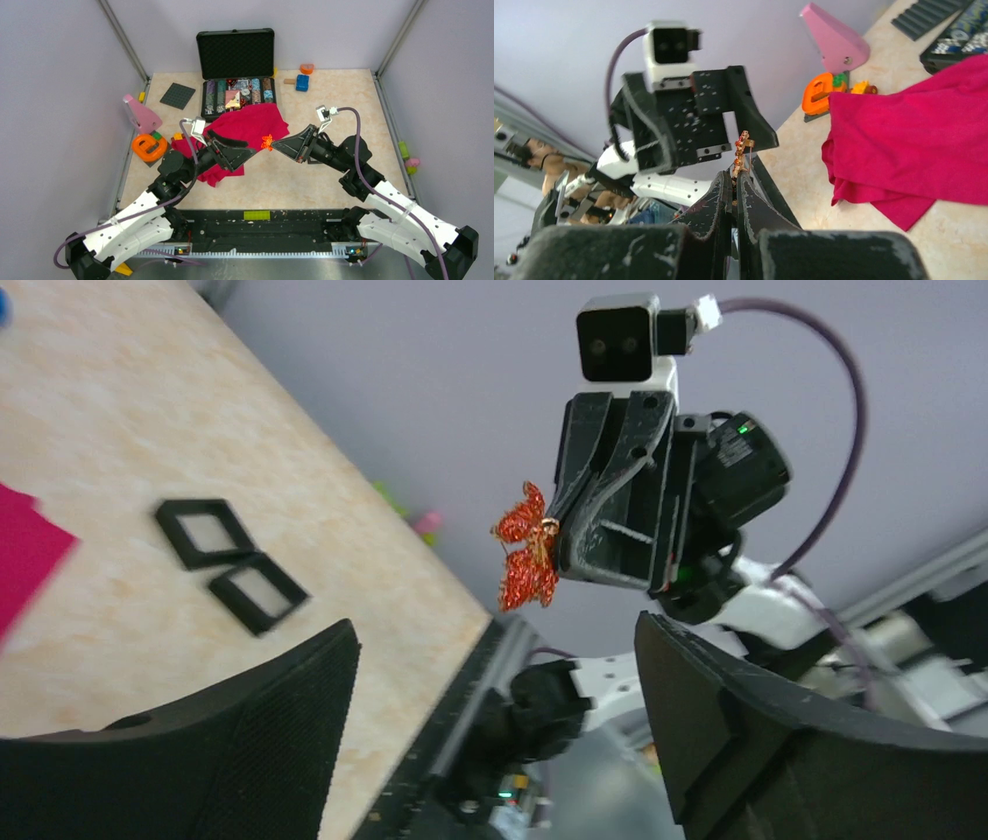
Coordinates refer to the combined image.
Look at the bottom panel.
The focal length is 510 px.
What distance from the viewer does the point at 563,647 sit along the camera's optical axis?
882 millimetres

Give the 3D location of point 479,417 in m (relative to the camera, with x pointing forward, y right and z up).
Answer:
(0.787, -0.034, 0.223)

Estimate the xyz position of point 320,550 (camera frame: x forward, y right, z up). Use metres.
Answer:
(0.609, -0.219, 0.012)

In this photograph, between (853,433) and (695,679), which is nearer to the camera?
(695,679)

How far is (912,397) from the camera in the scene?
637 millimetres

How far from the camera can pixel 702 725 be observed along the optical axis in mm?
101

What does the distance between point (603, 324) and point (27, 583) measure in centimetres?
42.4

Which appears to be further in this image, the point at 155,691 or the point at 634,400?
the point at 155,691

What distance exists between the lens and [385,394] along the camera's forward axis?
81.4 centimetres

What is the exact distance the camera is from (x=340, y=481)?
2.402ft

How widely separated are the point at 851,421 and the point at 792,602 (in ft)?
1.176

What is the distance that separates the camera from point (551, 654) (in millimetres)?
881

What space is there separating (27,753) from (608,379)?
0.966 feet

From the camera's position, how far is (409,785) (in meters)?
0.497

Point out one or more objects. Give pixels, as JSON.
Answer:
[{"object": "brooch", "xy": [526, 545]}]

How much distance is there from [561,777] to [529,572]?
22.69 inches

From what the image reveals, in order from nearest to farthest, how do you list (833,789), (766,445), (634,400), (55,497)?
(833,789)
(634,400)
(766,445)
(55,497)

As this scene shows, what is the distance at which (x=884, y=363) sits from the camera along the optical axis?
2.075ft
